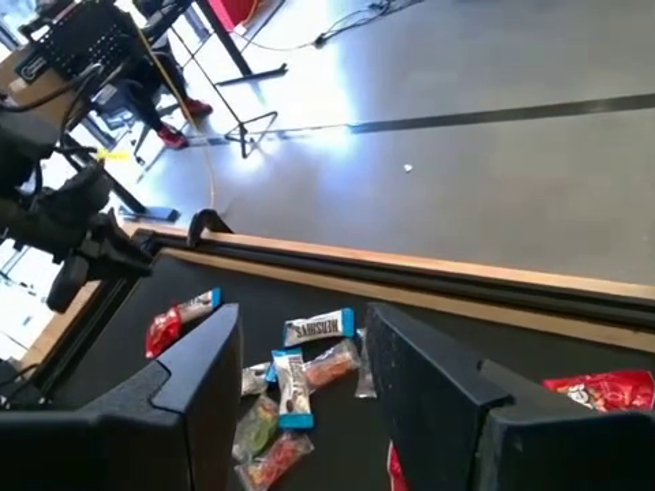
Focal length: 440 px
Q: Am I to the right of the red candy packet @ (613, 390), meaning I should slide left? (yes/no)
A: no
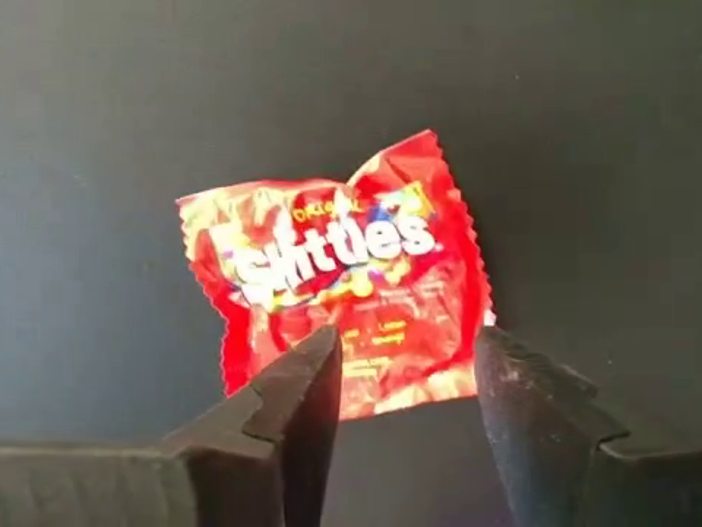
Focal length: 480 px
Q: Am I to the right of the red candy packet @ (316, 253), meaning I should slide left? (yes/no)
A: yes
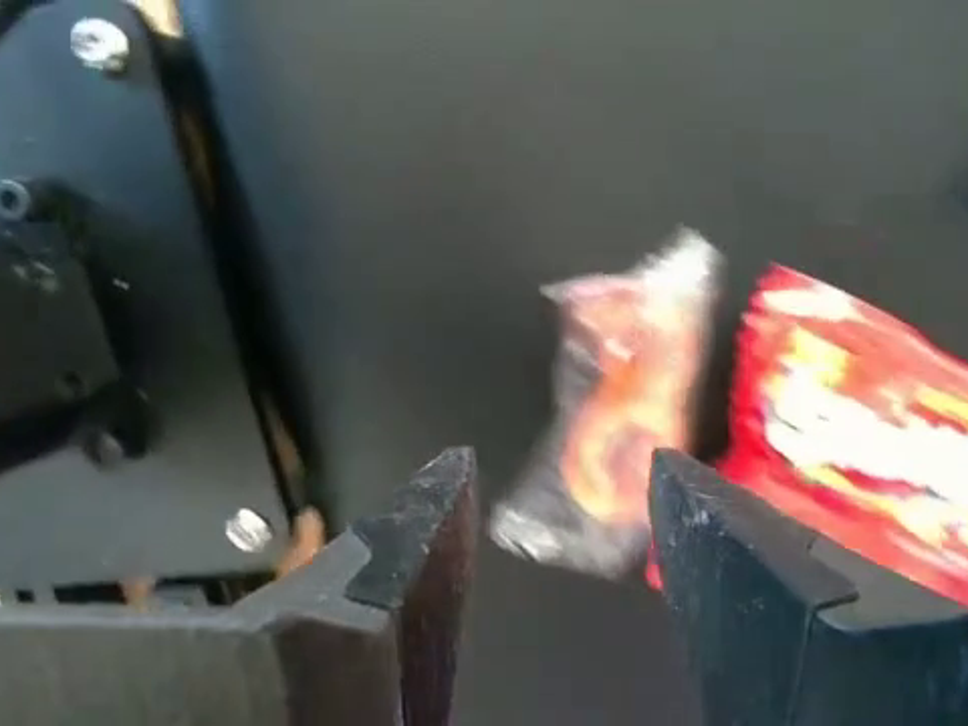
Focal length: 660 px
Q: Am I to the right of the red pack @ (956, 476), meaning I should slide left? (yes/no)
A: no
